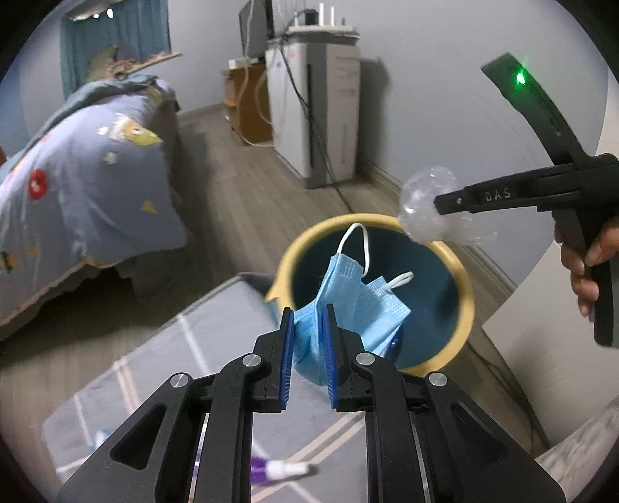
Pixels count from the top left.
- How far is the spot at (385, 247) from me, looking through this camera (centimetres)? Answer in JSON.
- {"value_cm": 39.2}
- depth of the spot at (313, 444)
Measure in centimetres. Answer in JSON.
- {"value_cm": 18.5}
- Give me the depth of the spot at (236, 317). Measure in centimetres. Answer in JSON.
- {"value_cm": 28.8}
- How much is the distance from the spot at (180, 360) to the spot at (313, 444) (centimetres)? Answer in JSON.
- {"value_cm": 18.7}
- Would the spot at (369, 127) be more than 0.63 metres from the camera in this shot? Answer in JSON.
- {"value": true}
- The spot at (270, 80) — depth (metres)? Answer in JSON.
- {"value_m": 0.810}
